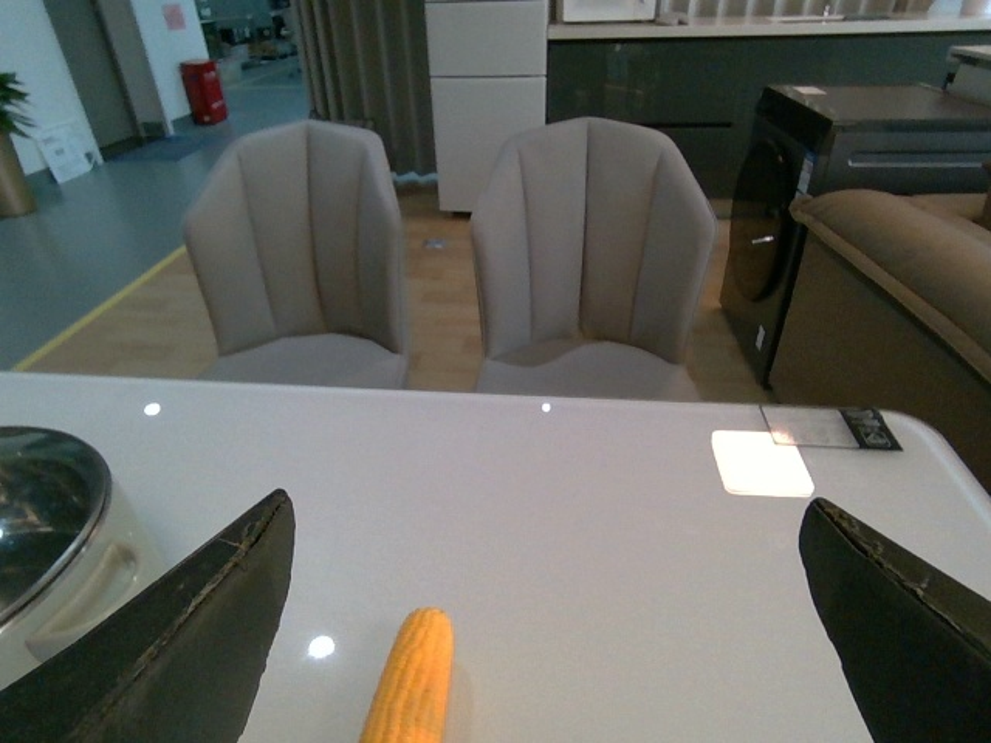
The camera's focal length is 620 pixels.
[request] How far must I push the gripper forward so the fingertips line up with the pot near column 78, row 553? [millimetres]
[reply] 194
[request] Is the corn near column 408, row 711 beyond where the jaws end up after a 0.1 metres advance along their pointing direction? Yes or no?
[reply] Yes
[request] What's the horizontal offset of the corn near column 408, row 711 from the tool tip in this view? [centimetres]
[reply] 6.1 to the left
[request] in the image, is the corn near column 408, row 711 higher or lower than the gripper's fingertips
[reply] Lower
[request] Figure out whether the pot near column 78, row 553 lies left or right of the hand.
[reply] left
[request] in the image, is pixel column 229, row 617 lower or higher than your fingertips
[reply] Lower
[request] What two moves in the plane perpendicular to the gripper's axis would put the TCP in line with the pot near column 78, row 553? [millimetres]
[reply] 265 to the left, 211 down
